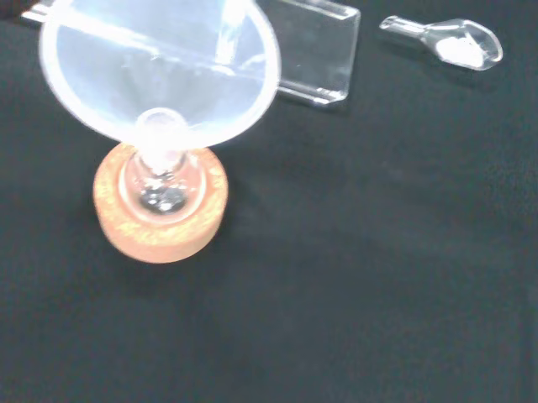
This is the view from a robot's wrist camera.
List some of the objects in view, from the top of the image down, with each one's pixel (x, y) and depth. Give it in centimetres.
1. clear plastic tray: [318, 39], 42.6 cm
2. round cork ring: [137, 239], 29.6 cm

